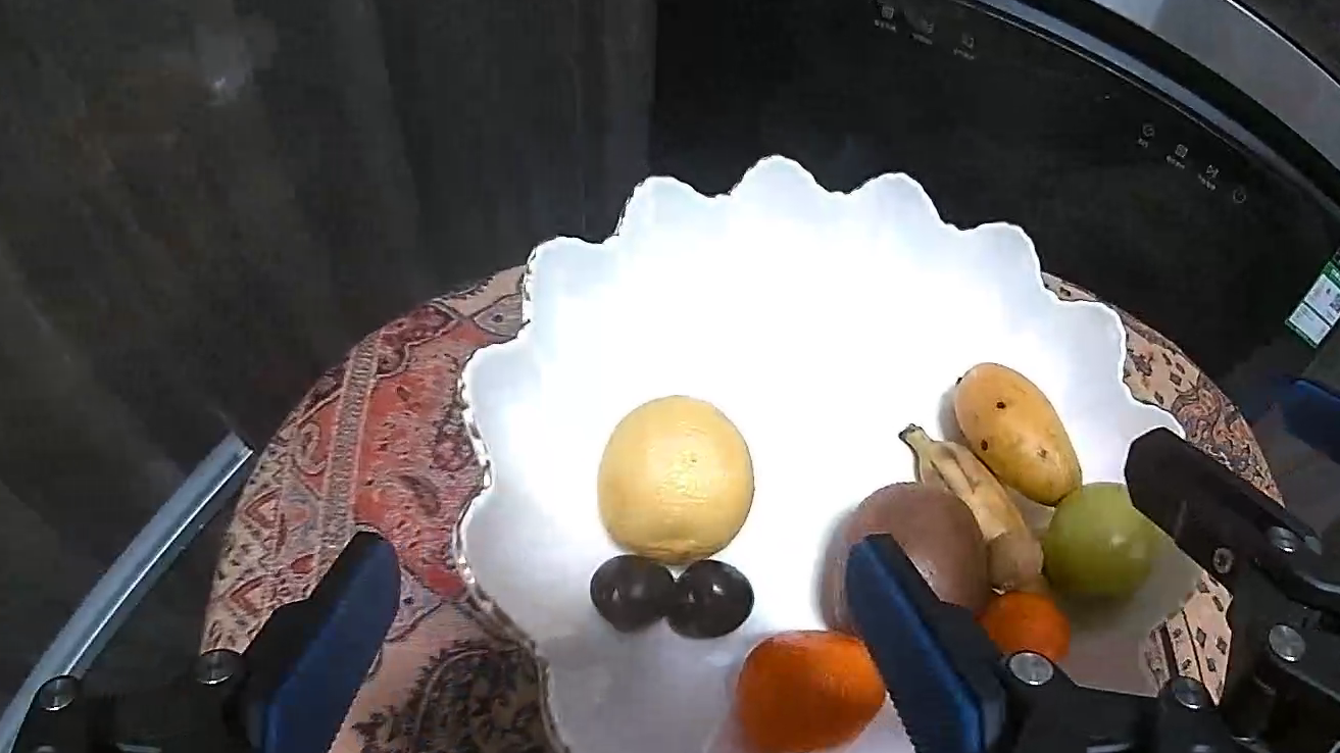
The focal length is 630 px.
Question: How wide do my fingers need to spread to hold the yellow fruit near (678, 475) in centimeters? Roughly is fine. Reply in plain English.
Answer: Edge to edge, the yellow fruit near (678, 475) spans 5cm.

Question: From the camera, how far is the yellow fruit near (678, 475) in centimeters? Roughly is fine. Reply in plain English.
Answer: Measured from the camera, the yellow fruit near (678, 475) is 20cm away.

Question: Report the point-to-point distance between the yellow fruit near (678, 475) and the dark brown round fruit near (632, 591). (in centimeters) Roughly is fine. Reply in plain English.
Answer: From the yellow fruit near (678, 475) to the dark brown round fruit near (632, 591) it is 4cm.

Question: Would you say the dark brown round fruit near (632, 591) or the white scalloped bowl is farther from the camera? Reply in plain English.
Answer: Between the dark brown round fruit near (632, 591) and the white scalloped bowl, the greater distance from the camera belongs to the white scalloped bowl.

